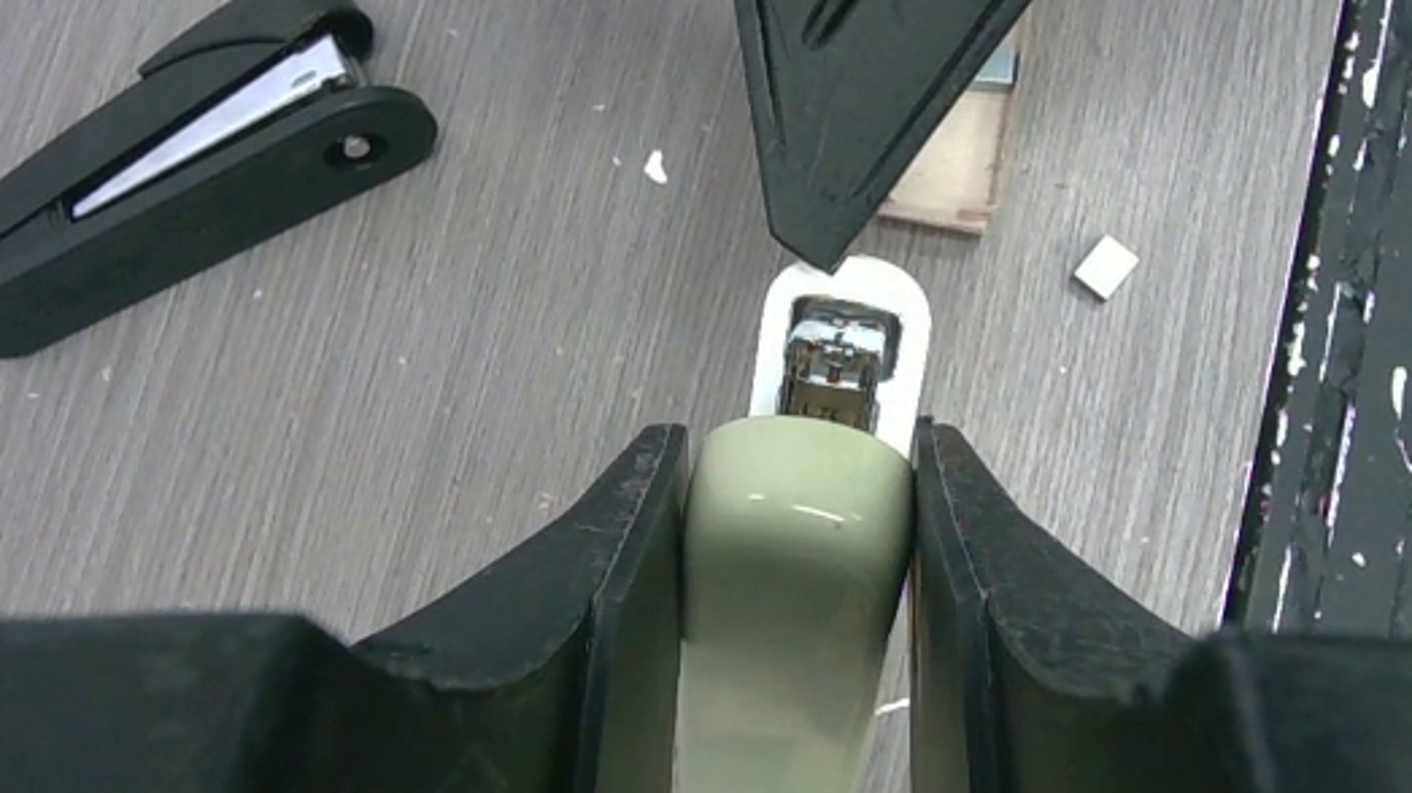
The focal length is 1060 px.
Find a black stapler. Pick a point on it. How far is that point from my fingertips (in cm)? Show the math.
Where the fingertips would meet: pixel (785, 446), depth ≈ 14.9 cm
Black stapler: pixel (252, 125), depth ≈ 31.3 cm
Ahead = object depth − fingertip depth = 31.3 − 14.9 = 16.4 cm
Right of the fingertips ≈ -16.1 cm
Down from the fingertips ≈ -7.7 cm
Straight-line distance = √(ahead² + right² + down²) = √(16.4² + (-16.1)² + (-7.7)²) = 24.2 cm
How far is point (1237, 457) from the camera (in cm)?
30.0
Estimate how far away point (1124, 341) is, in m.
0.308
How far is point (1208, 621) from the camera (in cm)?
29.3
